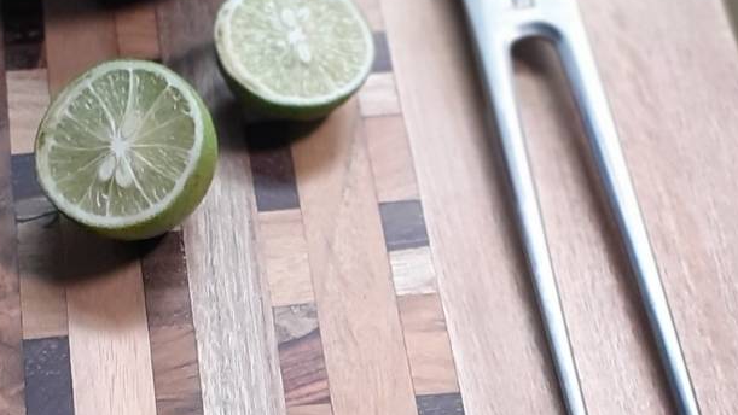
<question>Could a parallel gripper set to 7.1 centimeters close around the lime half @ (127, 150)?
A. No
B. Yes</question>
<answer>B</answer>
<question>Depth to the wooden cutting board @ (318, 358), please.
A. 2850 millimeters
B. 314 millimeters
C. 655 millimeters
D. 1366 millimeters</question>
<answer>C</answer>
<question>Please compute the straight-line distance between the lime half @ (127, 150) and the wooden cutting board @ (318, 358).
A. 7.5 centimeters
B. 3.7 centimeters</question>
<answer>A</answer>
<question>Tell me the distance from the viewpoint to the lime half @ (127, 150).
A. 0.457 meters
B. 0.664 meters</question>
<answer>B</answer>
